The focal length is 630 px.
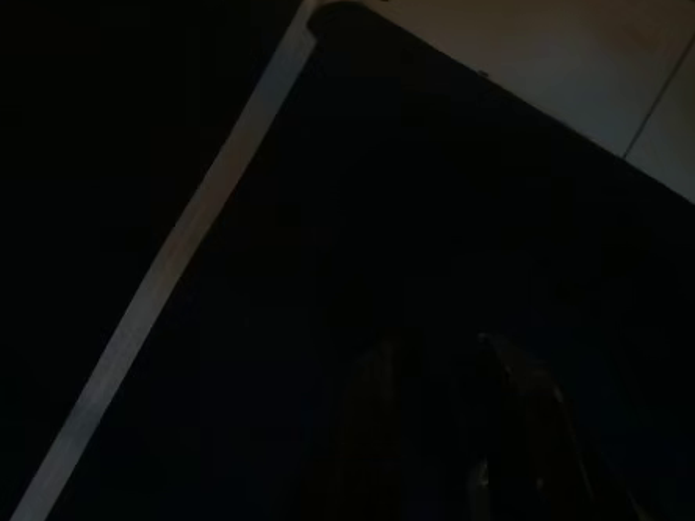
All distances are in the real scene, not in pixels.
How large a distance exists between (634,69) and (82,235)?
1.999 ft

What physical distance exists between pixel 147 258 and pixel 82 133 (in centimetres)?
15.1

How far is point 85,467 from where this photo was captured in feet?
2.205

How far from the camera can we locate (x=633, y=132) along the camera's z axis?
2.093ft

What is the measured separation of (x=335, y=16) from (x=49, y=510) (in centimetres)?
60.4

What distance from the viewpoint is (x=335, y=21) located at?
672mm

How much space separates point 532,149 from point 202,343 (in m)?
0.400

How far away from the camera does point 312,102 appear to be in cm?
67.0

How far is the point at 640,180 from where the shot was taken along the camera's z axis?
2.072 feet

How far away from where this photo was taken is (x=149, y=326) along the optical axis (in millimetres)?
676

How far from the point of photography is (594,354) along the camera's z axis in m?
0.618

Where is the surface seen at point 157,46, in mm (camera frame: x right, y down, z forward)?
(-199, -225, 693)

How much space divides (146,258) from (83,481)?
24.5 centimetres

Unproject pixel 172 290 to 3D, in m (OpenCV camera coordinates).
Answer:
(-0.183, 0.033, 0.676)

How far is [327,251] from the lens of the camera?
660mm

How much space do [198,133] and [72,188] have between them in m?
0.147

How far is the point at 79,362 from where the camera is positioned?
68.1 cm

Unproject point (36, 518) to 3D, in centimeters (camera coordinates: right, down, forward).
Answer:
(-33.0, 27.6, 67.2)
